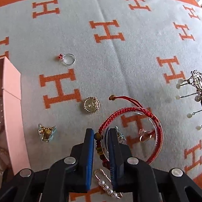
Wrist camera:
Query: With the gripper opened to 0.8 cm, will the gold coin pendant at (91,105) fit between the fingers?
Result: no
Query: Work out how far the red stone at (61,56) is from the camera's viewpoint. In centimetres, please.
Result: It's about 17.6 cm away.
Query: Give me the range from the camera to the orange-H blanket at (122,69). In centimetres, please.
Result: 19.1 cm from the camera.
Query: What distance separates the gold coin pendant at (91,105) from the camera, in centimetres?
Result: Its depth is about 17.1 cm.
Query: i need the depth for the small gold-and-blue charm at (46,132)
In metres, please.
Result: 0.146 m, roughly.
